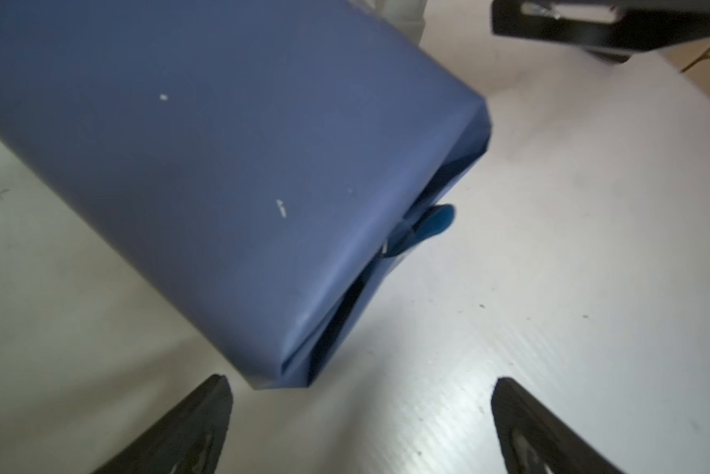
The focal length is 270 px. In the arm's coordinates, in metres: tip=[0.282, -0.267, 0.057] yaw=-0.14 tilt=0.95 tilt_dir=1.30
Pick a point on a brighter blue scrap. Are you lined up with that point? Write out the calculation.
Brighter blue scrap: at (433, 224)
Where the gripper would land if it went straight down: (344, 392)
Offset right in the picture ≈ 0.026 m
Offset up in the picture ≈ 0.056 m
Picture right, in the arm's axes = (cos(yaw), sin(yaw)) = (cos(-0.14), sin(-0.14)) = (0.990, -0.140)
Picture up, in the arm's axes = (-sin(yaw), cos(yaw)) = (0.140, 0.990)
Move = offset right · picture right + offset up · picture up = 0.026 · (0.990, -0.140) + 0.056 · (0.140, 0.990) = (0.034, 0.052) m
Goal = tip + move = (0.282, -0.267) + (0.034, 0.052) = (0.316, -0.215) m
Length of the move = √(0.034² + 0.052²) = 0.062 m
Lined up (within 0.02 m)? 0.062 ≥ 0.02, so no
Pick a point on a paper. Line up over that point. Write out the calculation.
Paper: at (227, 165)
Where the gripper would land if it went straight down: (344, 392)
Offset right in the picture ≈ -0.046 m
Offset up in the picture ≈ 0.057 m
Picture right, in the arm's axes = (cos(yaw), sin(yaw)) = (cos(-0.14), sin(-0.14)) = (0.990, -0.140)
Picture up, in the arm's axes = (-sin(yaw), cos(yaw)) = (0.140, 0.990)
Move = offset right · picture right + offset up · picture up = -0.046 · (0.990, -0.140) + 0.057 · (0.140, 0.990) = (-0.038, 0.063) m
Goal = tip + move = (0.282, -0.267) + (-0.038, 0.063) = (0.244, -0.204) m
Length of the move = √((-0.038)² + 0.063²) = 0.074 m
Lined up already (within 0.02 m)? 0.074 ≥ 0.02, so no
